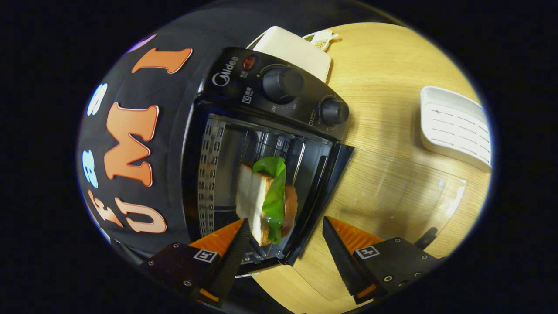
- The spot at pixel (277,95) further away than the spot at pixel (360,225)?
- Nope
- Compare the spot at pixel (362,240) with the spot at pixel (331,107): which one is closer to the camera?
- The spot at pixel (362,240)
- Depth to the spot at pixel (315,251), please.
- 20.3cm
- From where this photo was taken, how far away is the spot at pixel (268,61)?
- 8.0cm
- How far off is the spot at pixel (288,80) from whoever took this picture?
- 8.3cm
- The spot at pixel (277,95) from the spot at pixel (360,225), distance?
- 20.0cm
